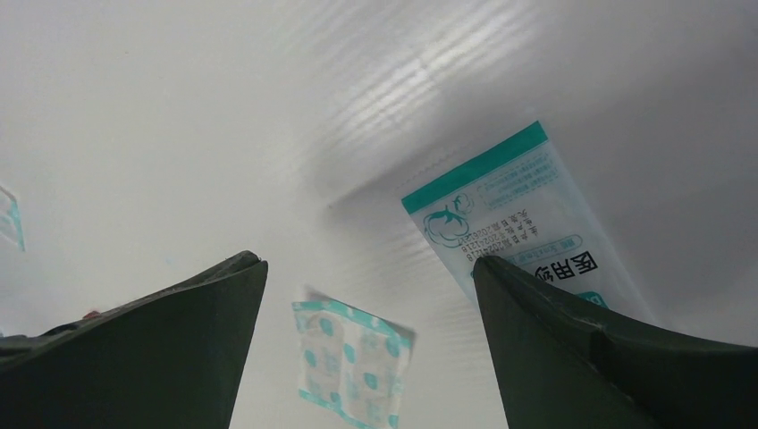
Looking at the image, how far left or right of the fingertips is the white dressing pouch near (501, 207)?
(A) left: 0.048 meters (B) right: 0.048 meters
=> (B)
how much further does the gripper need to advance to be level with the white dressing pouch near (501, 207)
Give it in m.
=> 0.010 meters
